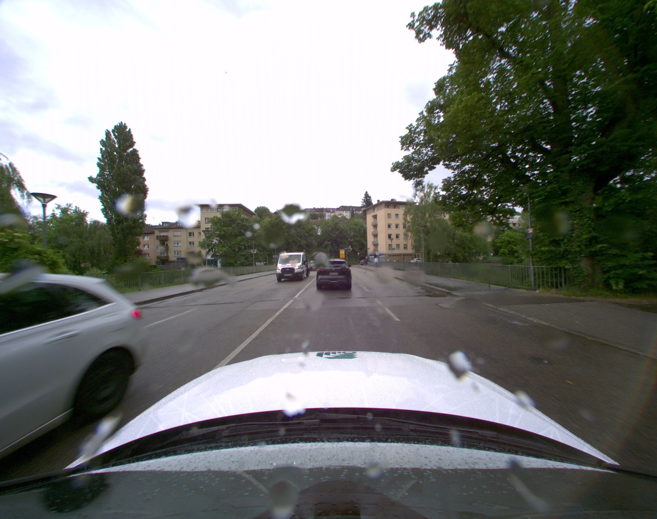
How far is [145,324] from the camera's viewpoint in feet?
10.1

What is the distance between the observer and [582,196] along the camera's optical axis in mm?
9022

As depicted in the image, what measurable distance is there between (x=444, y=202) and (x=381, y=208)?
56.7 meters

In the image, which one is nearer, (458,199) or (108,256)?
(458,199)

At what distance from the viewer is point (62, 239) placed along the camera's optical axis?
49.3 m

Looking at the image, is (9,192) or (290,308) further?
(9,192)

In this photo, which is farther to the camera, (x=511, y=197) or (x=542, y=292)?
(x=511, y=197)

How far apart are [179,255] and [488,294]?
80.6 metres

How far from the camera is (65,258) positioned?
961 cm

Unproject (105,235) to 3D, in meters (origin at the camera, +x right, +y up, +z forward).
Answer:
(-46.55, 4.56, 50.26)

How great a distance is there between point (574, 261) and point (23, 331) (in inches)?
533

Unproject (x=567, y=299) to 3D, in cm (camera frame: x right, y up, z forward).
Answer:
(751, -130, 788)

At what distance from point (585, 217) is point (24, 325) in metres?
13.7

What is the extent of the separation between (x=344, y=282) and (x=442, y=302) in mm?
4768

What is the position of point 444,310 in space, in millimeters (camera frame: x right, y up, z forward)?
(3277, -1507, 7215)

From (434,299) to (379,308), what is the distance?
2.69 meters

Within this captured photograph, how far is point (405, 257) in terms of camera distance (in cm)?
7047

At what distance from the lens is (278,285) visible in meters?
15.4

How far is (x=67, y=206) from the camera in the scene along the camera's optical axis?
5758cm

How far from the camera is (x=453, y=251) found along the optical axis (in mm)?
54768

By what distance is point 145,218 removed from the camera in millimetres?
59145

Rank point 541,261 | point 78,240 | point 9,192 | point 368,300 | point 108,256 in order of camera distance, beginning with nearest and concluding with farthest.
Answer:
point 368,300 < point 541,261 < point 9,192 < point 78,240 < point 108,256

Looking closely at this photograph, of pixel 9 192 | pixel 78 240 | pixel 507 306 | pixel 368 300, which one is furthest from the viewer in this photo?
pixel 78 240
